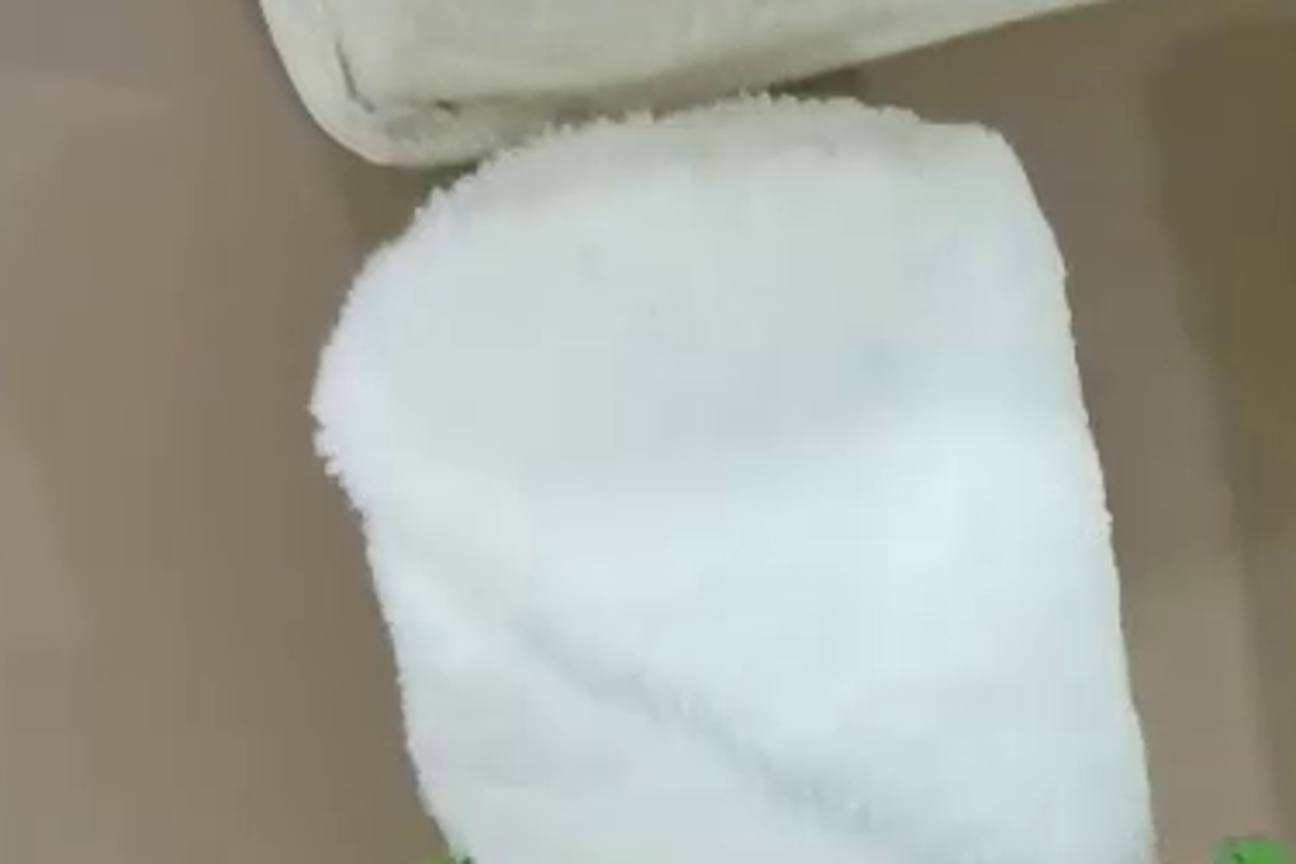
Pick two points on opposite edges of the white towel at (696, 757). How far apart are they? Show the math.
Actual span ~ 7.5 cm
Edges: (428, 808), (1128, 676)
Span in the image = sqrt((1128 - 428)**2 + (808 - 676)**2) = 712 px
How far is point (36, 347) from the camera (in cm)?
14.9
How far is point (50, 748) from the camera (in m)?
0.16
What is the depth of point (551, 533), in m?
0.11
